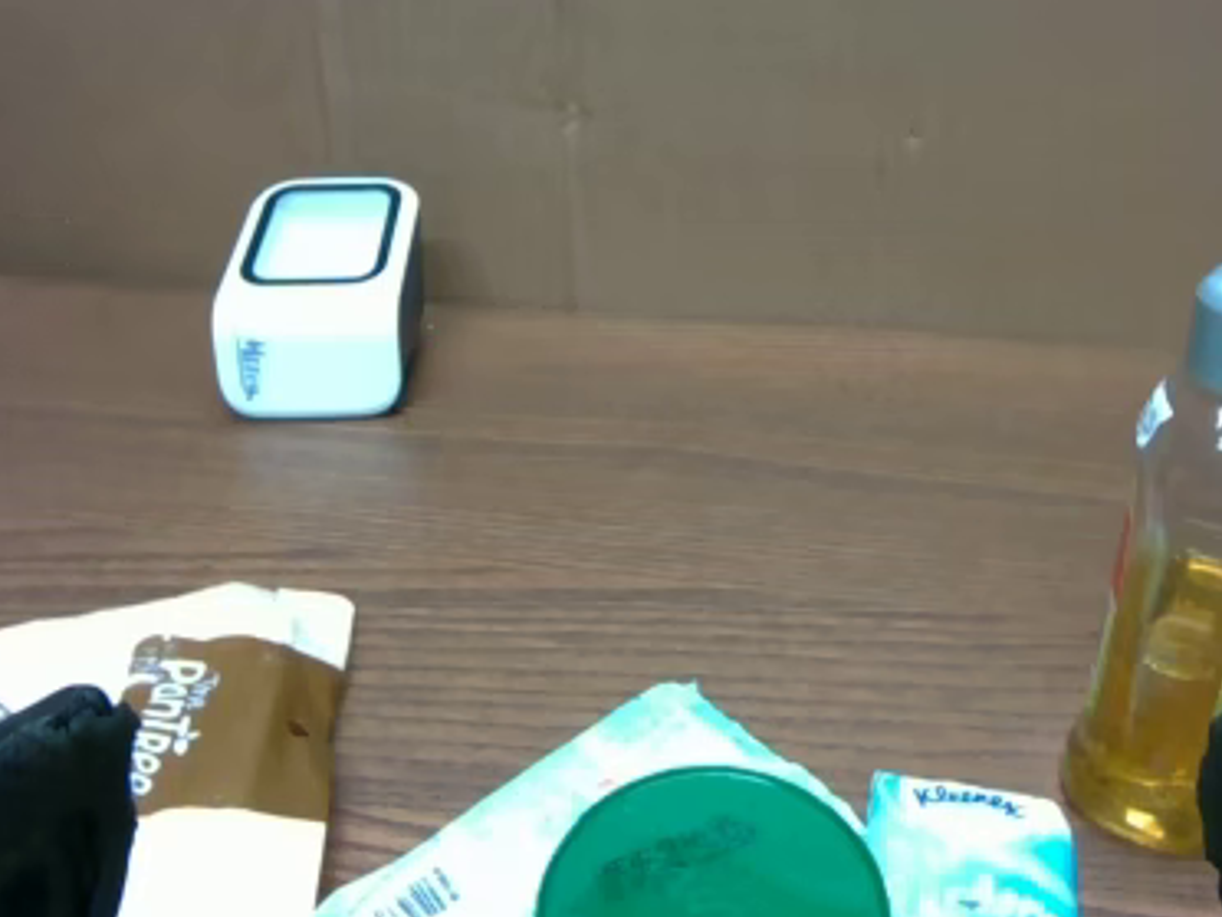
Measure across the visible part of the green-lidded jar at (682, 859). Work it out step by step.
Real size ≈ 5.7 cm
Edge pixels: (553, 859), (872, 859)
Apparent size = 872 − 553 = 319 px
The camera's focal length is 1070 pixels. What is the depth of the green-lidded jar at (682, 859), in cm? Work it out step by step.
Distance = focal length × real size / apparent size = 1070 × 5.7 / 319 = 19.1 cm
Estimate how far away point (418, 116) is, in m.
0.623
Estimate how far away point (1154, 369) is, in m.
0.583
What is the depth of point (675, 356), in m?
0.600
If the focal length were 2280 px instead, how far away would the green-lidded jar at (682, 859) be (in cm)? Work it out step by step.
Distance = focal length × real size / apparent size = 2280 × 5.7 / 319 = 40.7 cm
